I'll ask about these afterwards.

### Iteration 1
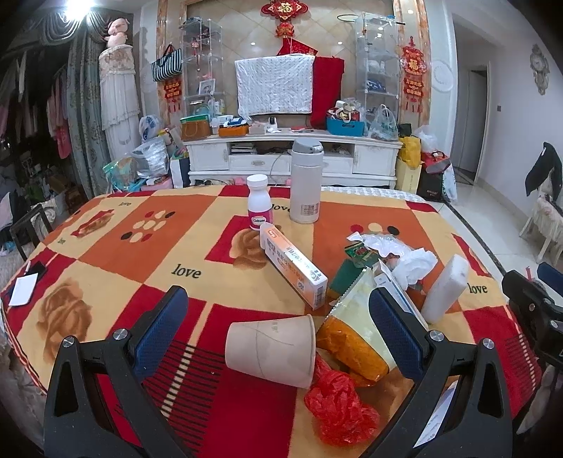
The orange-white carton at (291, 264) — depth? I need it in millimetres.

The orange-white carton at (291, 264) sits about 291 mm away.

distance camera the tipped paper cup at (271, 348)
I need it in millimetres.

Maybe 185 mm.

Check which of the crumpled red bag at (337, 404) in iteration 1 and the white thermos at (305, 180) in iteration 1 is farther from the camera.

I think the white thermos.


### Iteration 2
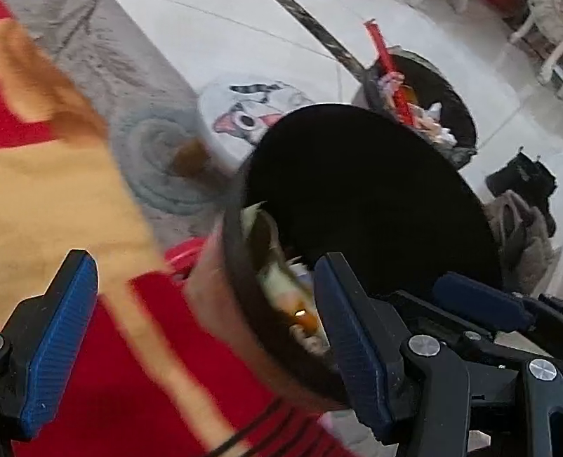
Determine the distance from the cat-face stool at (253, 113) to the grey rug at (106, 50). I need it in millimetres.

I'd say 487 mm.

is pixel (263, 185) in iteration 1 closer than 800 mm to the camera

Yes

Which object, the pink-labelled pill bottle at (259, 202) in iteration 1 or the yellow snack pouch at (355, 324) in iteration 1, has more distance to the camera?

My answer is the pink-labelled pill bottle.

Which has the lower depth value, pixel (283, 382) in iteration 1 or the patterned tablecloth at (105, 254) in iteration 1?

Looks like pixel (283, 382) in iteration 1.

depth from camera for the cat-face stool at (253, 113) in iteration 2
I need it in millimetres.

741 mm, roughly.

